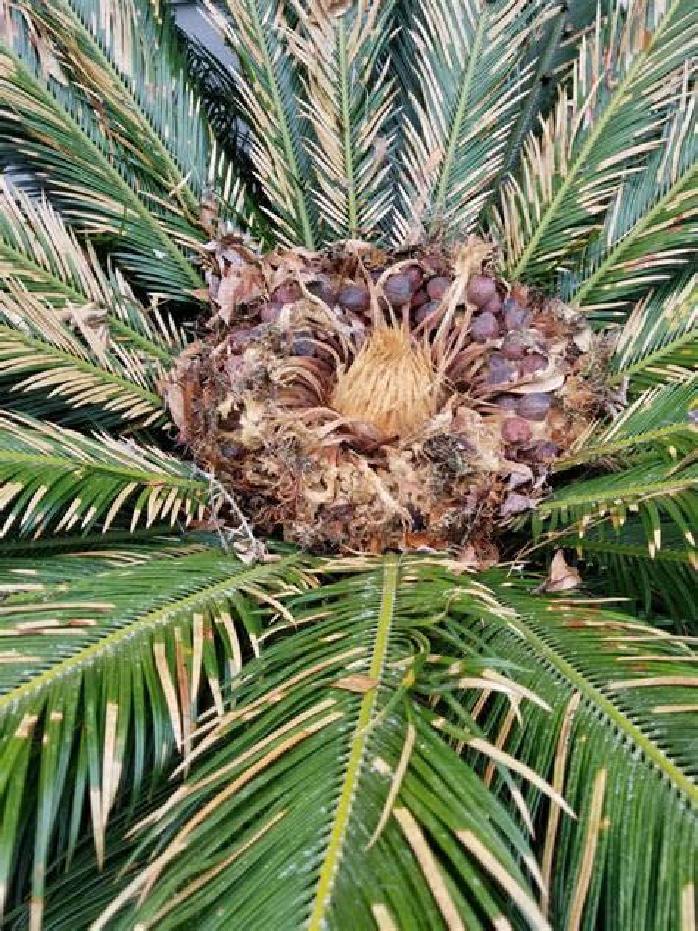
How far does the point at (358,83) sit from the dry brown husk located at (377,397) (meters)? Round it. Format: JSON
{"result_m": 0.4}
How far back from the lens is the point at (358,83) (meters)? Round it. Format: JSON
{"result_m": 1.4}
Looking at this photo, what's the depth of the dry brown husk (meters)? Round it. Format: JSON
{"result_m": 1.3}
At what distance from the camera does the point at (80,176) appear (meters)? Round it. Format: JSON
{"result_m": 1.4}
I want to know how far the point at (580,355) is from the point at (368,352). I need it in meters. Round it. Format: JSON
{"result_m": 0.2}
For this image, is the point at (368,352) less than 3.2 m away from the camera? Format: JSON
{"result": true}
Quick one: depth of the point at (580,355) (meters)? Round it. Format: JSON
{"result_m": 1.3}
